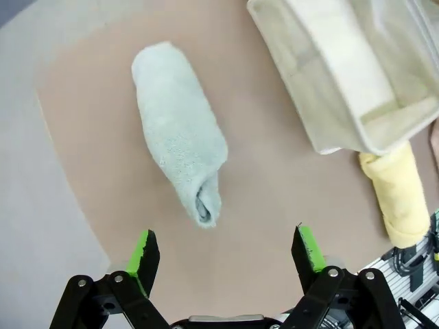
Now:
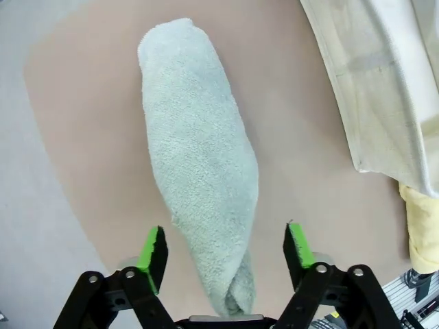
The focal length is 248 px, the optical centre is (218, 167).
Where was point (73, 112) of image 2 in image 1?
[80, 120]
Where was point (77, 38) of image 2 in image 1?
[82, 61]
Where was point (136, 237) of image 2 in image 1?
[133, 224]
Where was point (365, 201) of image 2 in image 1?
[331, 181]
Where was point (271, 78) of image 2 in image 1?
[235, 83]
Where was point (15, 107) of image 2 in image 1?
[28, 118]
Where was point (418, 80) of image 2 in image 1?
[367, 72]
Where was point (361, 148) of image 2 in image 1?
[316, 132]
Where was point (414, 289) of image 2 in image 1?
[407, 278]
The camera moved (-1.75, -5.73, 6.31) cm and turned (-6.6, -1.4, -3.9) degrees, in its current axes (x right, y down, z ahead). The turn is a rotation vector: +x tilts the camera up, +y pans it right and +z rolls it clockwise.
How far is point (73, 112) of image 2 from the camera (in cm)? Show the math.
In image 1: (80, 120)
Lens distortion: too large to triangulate
Estimated depth ≈ 27.1 cm
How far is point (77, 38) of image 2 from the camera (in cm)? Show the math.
In image 1: (82, 61)
Lens distortion: too large to triangulate
Estimated depth ≈ 24.8 cm
